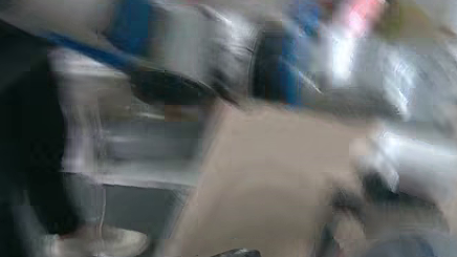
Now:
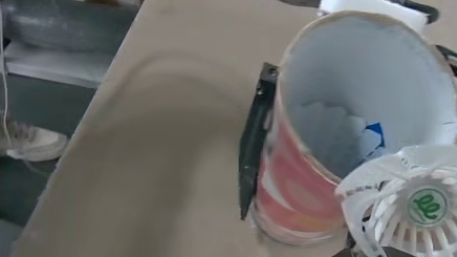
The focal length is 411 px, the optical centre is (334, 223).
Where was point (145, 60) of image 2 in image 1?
[225, 179]
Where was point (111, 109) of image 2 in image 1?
[200, 226]
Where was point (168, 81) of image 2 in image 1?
[245, 195]
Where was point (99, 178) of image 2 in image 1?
out of view
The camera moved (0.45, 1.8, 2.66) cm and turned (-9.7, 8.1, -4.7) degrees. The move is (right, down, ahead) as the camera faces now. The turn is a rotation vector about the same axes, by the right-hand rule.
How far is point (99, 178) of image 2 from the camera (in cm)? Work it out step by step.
Match in image 1: out of view, so can't triangulate
Estimated depth ≈ 26.3 cm
